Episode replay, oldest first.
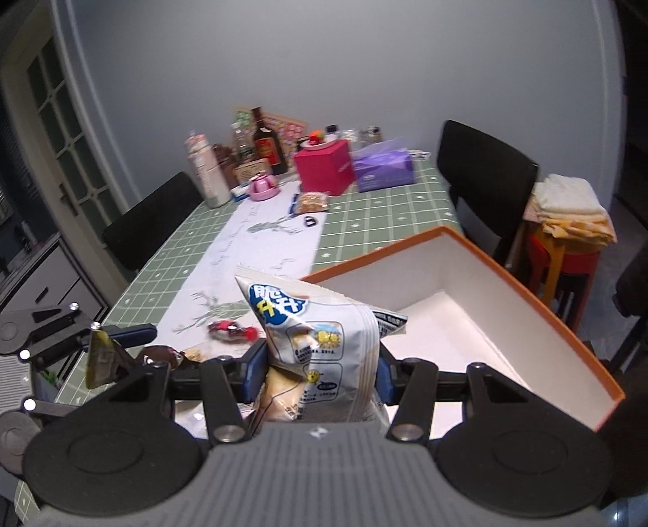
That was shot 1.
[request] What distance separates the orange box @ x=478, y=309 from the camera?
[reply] 345 mm
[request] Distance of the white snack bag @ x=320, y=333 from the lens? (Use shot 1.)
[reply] 111 mm
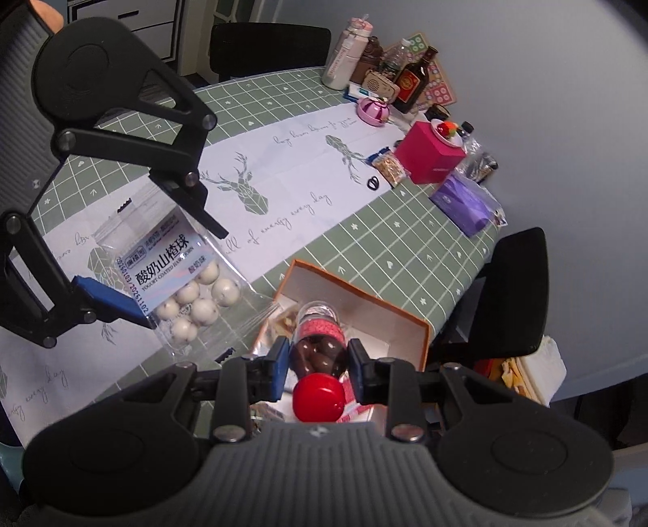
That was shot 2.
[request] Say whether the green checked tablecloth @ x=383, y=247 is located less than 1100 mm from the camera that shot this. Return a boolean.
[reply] true
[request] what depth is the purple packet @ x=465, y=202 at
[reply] 655 mm
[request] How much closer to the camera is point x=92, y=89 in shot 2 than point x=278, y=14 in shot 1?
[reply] 629 mm
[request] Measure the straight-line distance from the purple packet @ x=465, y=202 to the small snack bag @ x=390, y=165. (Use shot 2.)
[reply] 202 mm
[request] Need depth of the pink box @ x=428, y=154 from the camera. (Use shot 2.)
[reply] 653 mm
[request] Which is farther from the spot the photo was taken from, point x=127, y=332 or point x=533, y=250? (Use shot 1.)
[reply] point x=533, y=250
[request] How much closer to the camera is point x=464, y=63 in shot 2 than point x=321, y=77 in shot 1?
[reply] 160 mm
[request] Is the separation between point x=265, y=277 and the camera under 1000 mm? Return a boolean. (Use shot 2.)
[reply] true
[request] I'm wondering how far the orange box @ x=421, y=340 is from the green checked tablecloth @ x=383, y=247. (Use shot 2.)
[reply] 237 mm
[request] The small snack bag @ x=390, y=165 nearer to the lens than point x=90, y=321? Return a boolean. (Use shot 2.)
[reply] false
